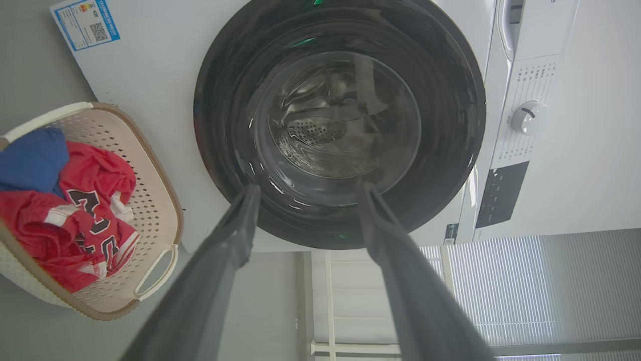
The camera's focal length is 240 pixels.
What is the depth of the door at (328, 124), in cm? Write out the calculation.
Physical size ~ 49.3 cm
Edge pixels: (194, 124), (485, 124)
Size in pixels = 485 - 194 = 291 px
Distance = focal length * physical size / size in pixels = 240 * 49.3 / 291 = 40.7 cm
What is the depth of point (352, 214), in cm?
52.3
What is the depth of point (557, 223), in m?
0.571
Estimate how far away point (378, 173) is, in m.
0.506
